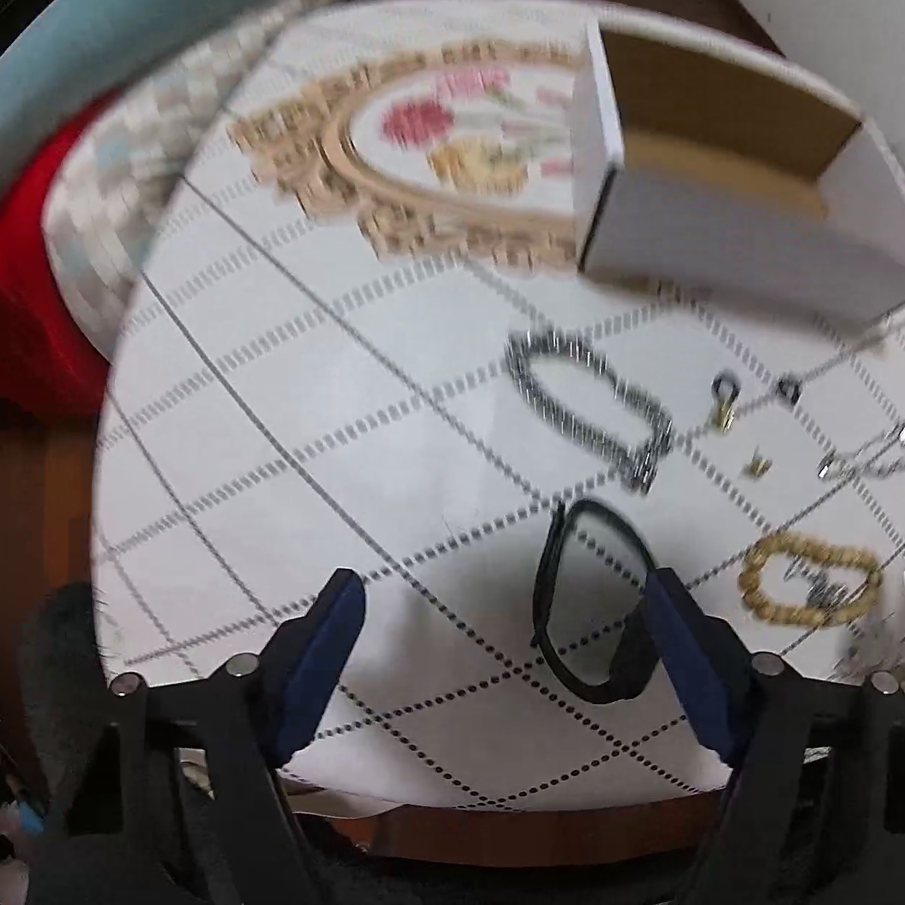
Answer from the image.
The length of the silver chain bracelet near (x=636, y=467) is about 0.081 m.
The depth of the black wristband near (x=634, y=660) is 0.156 m.
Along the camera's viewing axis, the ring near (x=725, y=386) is 0.183 m out.
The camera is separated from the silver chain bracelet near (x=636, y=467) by 0.176 m.
